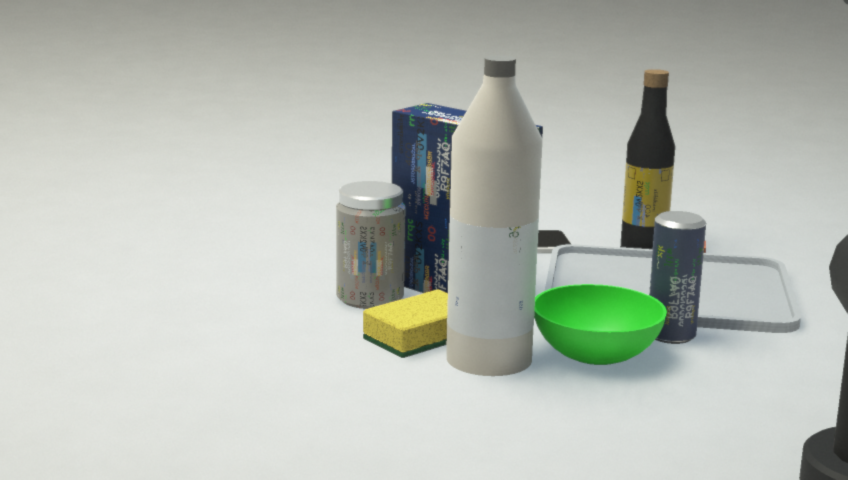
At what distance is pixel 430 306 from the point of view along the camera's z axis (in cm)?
142.2

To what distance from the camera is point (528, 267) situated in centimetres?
131.4

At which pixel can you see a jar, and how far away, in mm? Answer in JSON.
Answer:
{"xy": [370, 244], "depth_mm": 1472}

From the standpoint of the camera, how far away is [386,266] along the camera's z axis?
1.485 metres

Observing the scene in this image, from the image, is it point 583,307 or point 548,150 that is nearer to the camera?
point 583,307

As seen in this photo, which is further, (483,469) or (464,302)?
(464,302)

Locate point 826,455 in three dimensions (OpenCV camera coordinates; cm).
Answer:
(33.3, 17.8, 110.8)

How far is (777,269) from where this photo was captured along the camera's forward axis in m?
1.644

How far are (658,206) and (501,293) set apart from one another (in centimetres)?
43.9

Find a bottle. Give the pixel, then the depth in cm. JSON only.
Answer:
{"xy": [648, 165], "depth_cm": 165.8}

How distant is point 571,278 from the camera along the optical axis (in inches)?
63.11

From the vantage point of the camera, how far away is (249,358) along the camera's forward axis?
136.4cm

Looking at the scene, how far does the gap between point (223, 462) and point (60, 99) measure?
151.1 cm

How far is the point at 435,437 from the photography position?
3.946 ft

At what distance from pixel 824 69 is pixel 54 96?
162.9cm

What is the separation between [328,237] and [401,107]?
78.8 cm

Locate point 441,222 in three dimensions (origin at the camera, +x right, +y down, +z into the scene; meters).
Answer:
(0.020, -0.020, 1.509)

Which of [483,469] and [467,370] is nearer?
[483,469]

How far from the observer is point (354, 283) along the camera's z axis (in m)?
1.490
